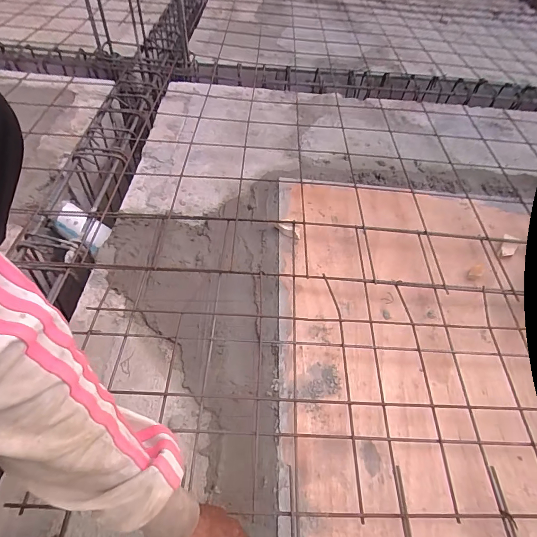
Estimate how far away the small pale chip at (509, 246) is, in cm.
83.9
